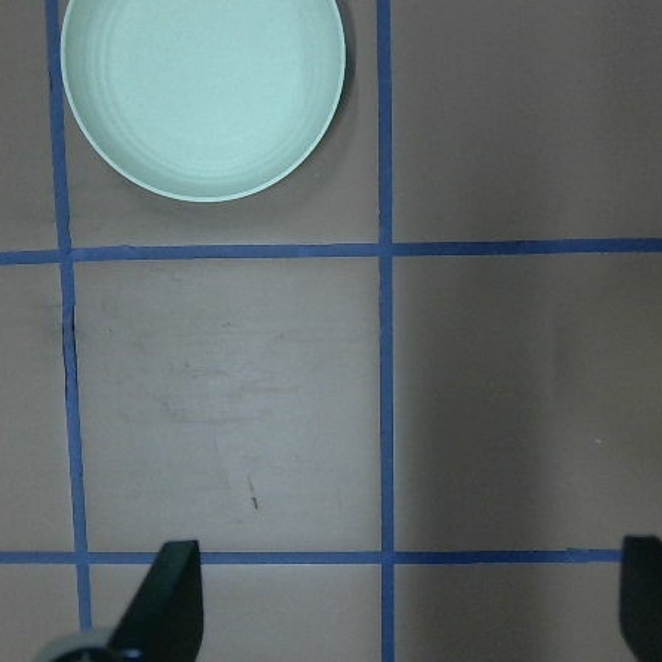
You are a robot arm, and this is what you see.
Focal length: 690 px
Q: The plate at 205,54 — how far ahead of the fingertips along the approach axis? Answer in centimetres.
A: ~36.0 cm.
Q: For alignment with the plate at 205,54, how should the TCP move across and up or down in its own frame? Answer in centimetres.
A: Left by 11.9 cm; up by 20.5 cm.
